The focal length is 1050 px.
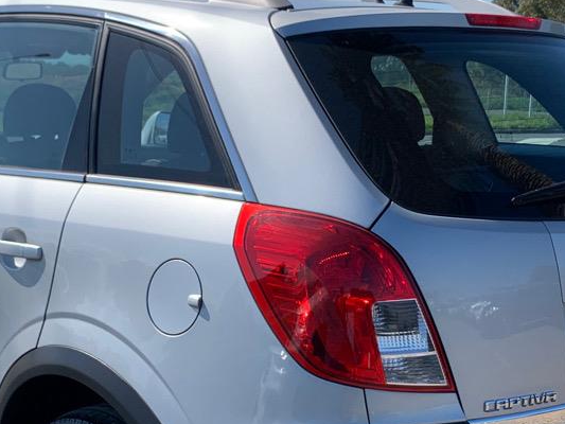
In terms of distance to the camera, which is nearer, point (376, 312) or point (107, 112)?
point (376, 312)

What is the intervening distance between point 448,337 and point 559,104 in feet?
3.17

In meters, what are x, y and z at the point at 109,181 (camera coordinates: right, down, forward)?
(-0.43, -0.08, 2.63)

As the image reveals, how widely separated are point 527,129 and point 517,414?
36.1 inches

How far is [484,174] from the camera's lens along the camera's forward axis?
238cm

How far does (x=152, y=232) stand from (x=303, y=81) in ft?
1.58

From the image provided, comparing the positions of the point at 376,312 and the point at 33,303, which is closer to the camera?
the point at 376,312

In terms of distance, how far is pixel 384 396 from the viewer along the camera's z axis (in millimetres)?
2086

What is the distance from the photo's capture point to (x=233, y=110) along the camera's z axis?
7.88 ft

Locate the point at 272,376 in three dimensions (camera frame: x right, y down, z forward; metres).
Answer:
(-0.02, 0.33, 2.09)

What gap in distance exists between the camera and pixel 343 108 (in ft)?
7.66

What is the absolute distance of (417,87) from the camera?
253cm

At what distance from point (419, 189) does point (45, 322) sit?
103 cm

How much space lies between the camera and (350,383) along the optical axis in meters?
2.08

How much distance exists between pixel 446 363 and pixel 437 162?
458 mm

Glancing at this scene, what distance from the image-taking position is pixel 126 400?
2.33 m

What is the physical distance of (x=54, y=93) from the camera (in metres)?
2.99

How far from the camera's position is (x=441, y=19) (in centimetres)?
270

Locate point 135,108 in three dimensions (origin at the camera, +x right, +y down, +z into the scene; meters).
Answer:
(-0.38, -0.26, 2.70)

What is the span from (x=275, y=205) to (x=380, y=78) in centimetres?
44
